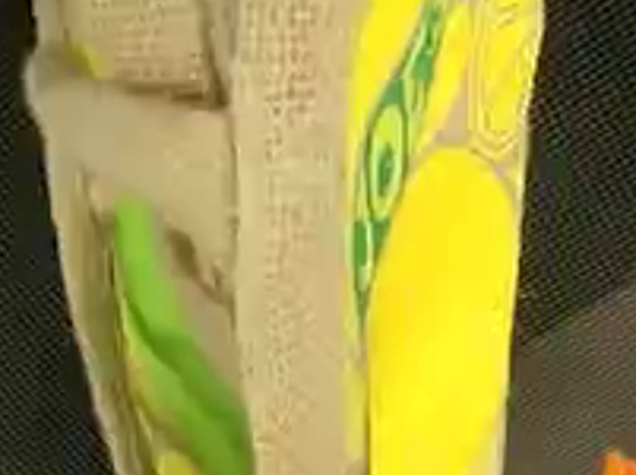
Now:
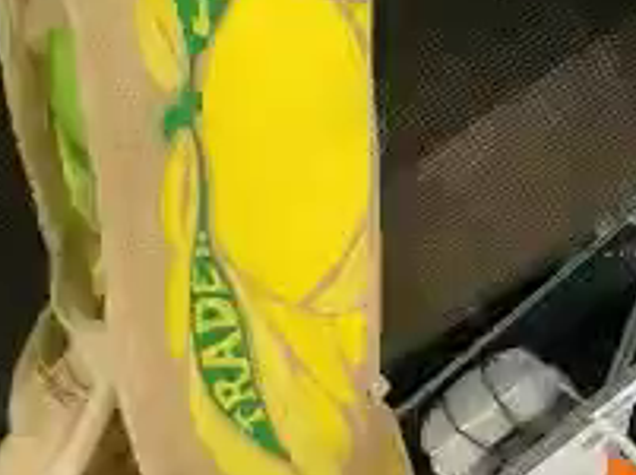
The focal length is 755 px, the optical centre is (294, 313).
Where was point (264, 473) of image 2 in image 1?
out of view
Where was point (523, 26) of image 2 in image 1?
out of view
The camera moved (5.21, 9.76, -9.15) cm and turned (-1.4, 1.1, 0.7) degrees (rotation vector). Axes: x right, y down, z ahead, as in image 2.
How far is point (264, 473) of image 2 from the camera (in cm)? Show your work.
Same point in image 1: out of view, so can't triangulate
Depth by eye: about 29.6 cm
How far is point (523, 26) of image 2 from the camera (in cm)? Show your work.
Same point in image 1: out of view, so can't triangulate
Depth by eye: about 47.9 cm
